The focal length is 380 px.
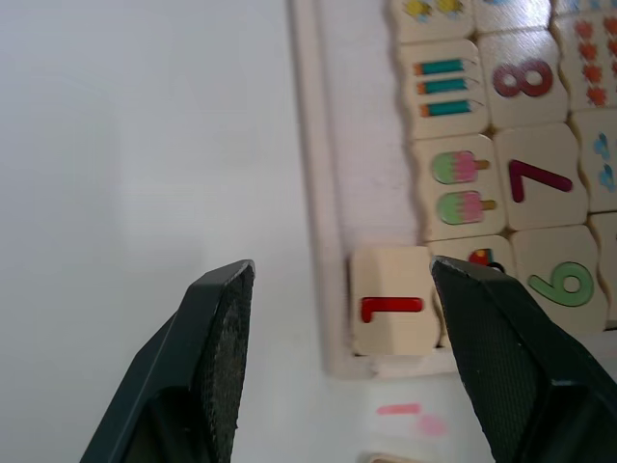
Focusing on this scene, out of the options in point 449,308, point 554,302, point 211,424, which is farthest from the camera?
point 554,302

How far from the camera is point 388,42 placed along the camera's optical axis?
5.54 inches

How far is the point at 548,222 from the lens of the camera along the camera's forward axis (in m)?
0.128

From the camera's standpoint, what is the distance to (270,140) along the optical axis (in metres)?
0.141

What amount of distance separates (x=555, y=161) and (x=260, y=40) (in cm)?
11.6

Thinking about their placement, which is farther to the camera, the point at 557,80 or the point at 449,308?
the point at 557,80

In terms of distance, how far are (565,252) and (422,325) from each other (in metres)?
0.054

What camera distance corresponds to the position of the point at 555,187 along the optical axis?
5.08 inches

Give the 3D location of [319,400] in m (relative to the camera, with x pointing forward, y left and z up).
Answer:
(0.130, -0.004, -0.058)

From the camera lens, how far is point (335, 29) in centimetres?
14.3

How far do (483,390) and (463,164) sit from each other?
0.269 feet

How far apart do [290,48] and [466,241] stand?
0.096 meters

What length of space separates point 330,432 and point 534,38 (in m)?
0.157

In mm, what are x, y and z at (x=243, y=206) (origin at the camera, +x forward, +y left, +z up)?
(139, 24, 9)

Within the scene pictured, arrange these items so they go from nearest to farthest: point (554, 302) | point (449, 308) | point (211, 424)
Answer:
point (211, 424) < point (449, 308) < point (554, 302)

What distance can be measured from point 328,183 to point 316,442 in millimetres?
89

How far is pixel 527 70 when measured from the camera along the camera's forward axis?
0.134 metres

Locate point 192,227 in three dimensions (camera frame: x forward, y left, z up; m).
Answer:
(0.139, 0.043, 0.001)

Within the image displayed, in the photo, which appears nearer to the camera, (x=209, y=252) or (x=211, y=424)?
(x=211, y=424)

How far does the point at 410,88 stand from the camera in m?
0.136

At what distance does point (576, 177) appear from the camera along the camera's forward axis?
129 mm

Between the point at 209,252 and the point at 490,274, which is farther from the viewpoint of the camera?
the point at 209,252

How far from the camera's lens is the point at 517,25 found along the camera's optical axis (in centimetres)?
13.6
